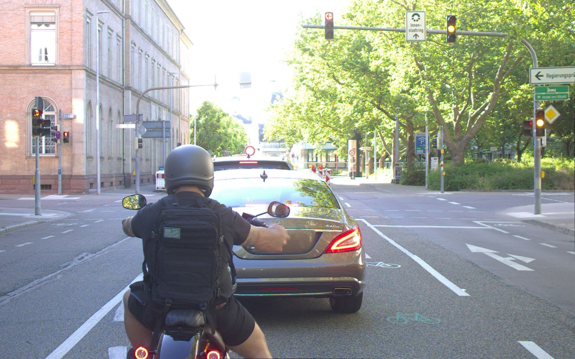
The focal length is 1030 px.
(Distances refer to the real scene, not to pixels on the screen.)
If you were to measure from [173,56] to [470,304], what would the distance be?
7005 cm

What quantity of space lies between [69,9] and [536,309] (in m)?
40.6

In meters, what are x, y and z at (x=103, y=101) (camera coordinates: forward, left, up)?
(51.16, 9.10, 3.67)

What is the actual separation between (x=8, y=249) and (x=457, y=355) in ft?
40.2

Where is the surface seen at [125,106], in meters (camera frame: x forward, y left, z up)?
(57.69, 9.03, 3.91)

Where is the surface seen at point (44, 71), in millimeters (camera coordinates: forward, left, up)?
(48261, 11361, 4908)

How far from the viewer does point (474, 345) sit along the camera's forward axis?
8639mm

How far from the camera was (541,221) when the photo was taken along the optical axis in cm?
2697

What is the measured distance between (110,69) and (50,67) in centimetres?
595

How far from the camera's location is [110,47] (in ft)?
176

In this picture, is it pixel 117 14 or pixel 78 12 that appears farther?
pixel 117 14

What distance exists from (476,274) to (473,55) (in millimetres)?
37416

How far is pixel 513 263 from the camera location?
1594 centimetres

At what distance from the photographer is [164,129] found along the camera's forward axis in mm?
64738

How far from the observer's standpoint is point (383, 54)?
198 ft

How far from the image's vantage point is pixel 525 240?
21.1m

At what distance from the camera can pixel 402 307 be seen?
1092 cm

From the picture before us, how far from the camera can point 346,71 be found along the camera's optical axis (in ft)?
252

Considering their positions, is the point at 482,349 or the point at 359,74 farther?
the point at 359,74

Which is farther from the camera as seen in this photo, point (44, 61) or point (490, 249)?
point (44, 61)

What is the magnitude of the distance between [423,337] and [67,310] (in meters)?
3.91

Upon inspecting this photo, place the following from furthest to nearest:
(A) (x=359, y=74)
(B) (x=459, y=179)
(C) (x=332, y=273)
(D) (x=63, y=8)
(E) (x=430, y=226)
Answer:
1. (A) (x=359, y=74)
2. (B) (x=459, y=179)
3. (D) (x=63, y=8)
4. (E) (x=430, y=226)
5. (C) (x=332, y=273)

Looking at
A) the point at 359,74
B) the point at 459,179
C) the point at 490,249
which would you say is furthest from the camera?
the point at 359,74
